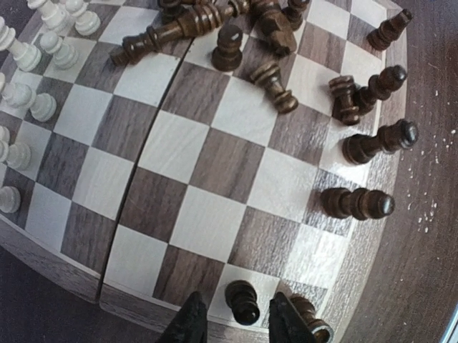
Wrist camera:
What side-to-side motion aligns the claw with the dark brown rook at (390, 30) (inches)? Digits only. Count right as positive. 4
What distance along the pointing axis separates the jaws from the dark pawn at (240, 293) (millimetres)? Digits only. 9
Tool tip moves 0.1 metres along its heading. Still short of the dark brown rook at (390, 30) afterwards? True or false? false
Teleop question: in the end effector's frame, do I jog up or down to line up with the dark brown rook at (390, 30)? up
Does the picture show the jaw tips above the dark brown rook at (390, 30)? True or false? false
